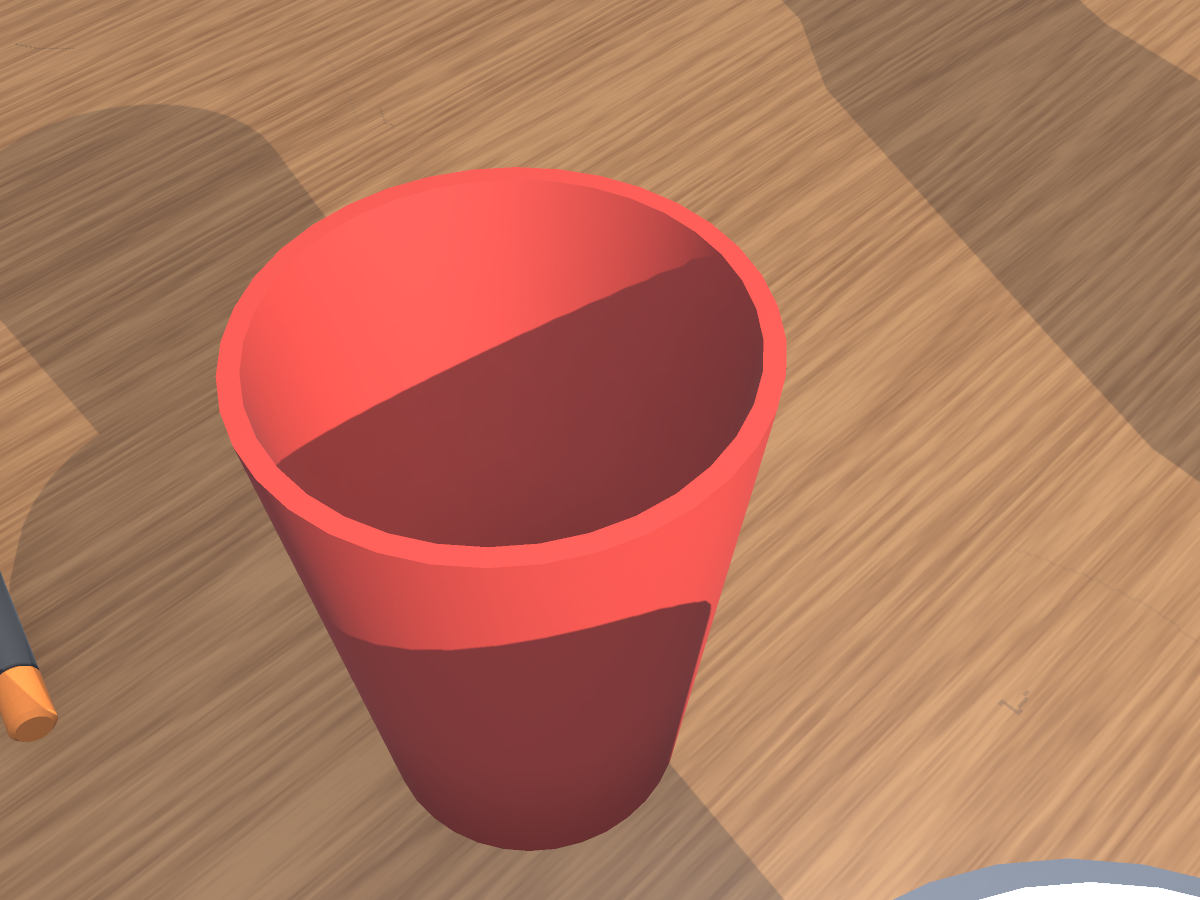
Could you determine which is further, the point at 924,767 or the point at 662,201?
the point at 924,767

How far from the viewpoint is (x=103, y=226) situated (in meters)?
0.35

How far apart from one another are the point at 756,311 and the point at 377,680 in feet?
0.24

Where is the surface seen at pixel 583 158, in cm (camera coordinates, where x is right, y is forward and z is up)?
(-0.4, 36.5, 7.7)

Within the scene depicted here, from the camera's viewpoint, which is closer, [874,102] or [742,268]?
[742,268]

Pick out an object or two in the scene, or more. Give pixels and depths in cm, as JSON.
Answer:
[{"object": "cup", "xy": [510, 431], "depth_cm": 23.8}]

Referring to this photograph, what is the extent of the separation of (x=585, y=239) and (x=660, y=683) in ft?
0.22

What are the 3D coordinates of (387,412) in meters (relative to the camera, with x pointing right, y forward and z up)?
(-0.034, 0.223, 0.006)

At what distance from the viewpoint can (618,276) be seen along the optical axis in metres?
0.21

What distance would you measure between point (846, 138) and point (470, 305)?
0.603ft

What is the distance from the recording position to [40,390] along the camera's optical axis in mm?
311

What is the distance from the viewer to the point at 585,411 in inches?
9.17

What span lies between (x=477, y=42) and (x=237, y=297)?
0.394ft

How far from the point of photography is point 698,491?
0.17m

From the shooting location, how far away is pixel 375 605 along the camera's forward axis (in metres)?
0.17

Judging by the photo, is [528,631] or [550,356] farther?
[550,356]

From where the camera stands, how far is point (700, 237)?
0.20 meters

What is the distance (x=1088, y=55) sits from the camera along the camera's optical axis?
15.57 inches
